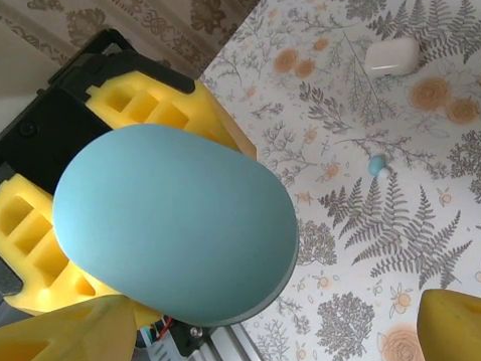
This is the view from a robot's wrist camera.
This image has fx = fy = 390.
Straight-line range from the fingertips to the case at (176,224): 3.2 centimeters.
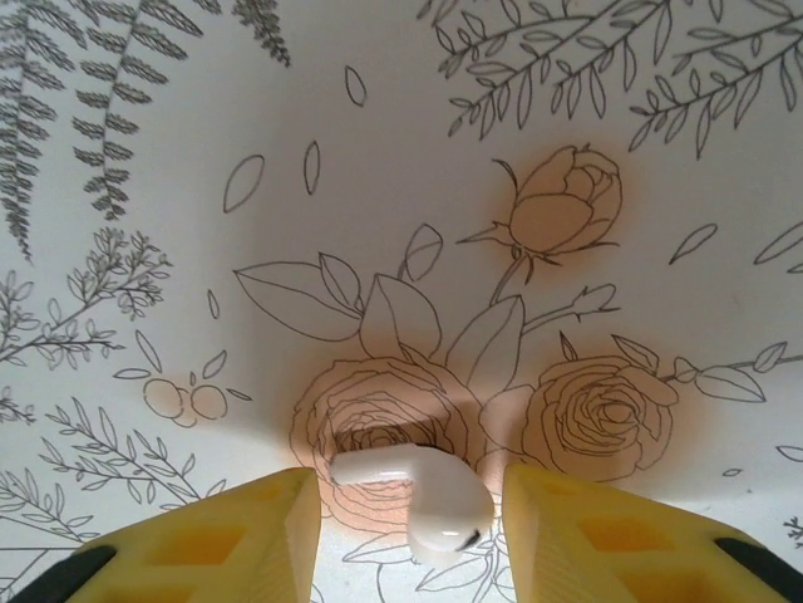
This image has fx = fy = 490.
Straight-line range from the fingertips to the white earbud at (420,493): 0.6 centimeters.
